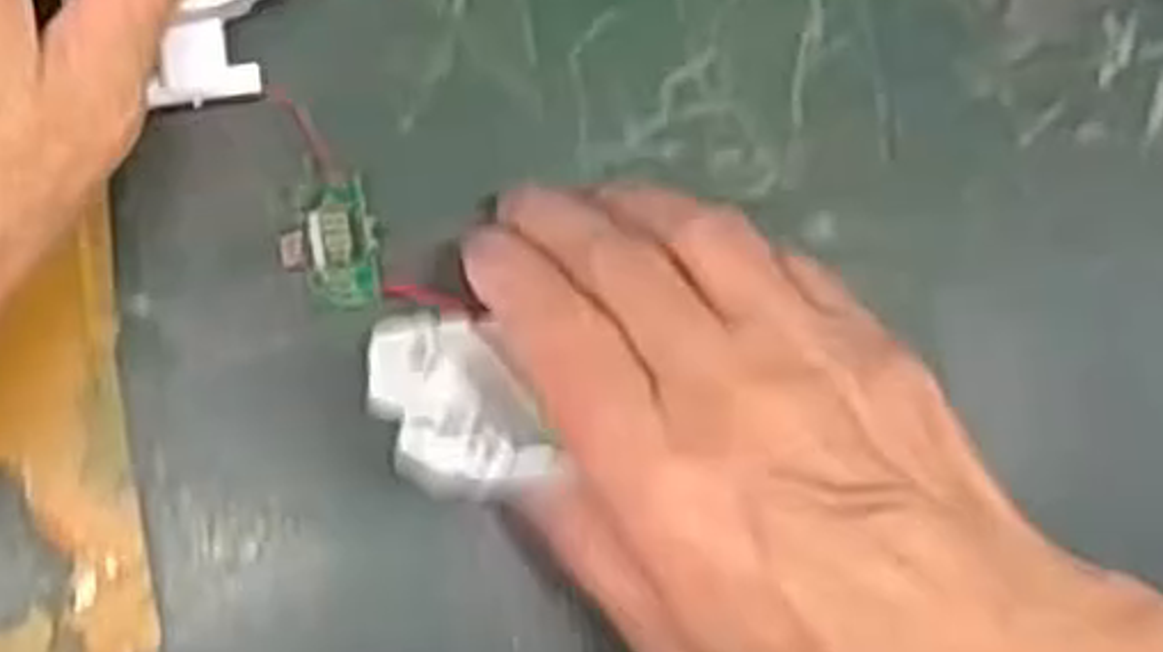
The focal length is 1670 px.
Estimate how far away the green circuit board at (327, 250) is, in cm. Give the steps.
Opposite edges: (336, 183), (336, 312)
Real size ≈ 3.0 cm
Size in the image = 312 - 183 = 129 px
Depth = focal length * real size / size in the image = 1670 * 3.0 / 129 = 38.8 cm
